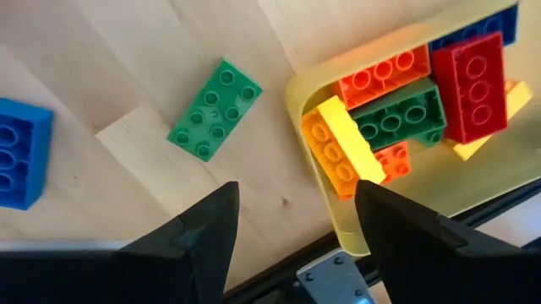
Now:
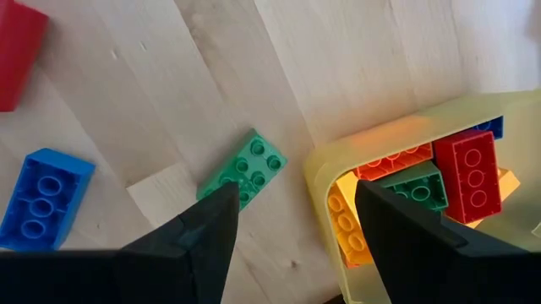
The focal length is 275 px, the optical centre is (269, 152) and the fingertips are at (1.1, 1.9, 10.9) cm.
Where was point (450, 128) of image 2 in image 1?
[450, 26]
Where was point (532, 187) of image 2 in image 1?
out of view
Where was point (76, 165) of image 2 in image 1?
[28, 112]
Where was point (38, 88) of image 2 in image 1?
out of view
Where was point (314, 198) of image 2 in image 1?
[295, 127]
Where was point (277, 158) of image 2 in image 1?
[250, 86]
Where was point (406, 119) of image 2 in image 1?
[398, 30]
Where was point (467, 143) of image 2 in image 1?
[469, 49]
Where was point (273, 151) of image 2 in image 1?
[245, 79]
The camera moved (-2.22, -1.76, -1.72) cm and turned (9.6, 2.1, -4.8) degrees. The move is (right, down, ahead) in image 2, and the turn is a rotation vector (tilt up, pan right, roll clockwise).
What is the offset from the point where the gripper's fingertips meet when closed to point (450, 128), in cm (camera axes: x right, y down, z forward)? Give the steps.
In image 1: (450, 26)
Lens distortion: small
With the camera's turn undone = (450, 26) rotated by (-9.6, -2.1, 4.8) degrees = (434, 94)
Disparity in y = 94 - 128 = -34 px
Pixels from centre = 94 - 152 = -58 px
Depth = (focal length * move down - pixels from centre * move ahead) / disparity = (275 * (-1.76) - (-58) * (-1.72)) / (-34) = (-484 - 99.76) / (-34) = -583.76 / (-34) = 17.2 cm
Right of the camera ≈ 11.5 cm
Down from the camera ≈ -1.5 cm
Offset = (right, down, depth) - fingertips = (11.5, -1.5, 17.2) - (1.1, 1.9, 10.9) = (10.4, -3.4, 6.3) cm
Between the fingers? no
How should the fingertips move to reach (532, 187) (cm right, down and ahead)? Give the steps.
In image 1: out of view, so can't triangulate
Depth ≈ 24.5 cm
Right of the camera ≈ 23.6 cm
Down from the camera ≈ 3.1 cm
Offset = (right, down, depth) - fingertips = (23.6, 3.1, 24.5) - (1.1, 1.9, 10.9) = (22.5, 1.2, 13.6) cm
Between the fingers? no
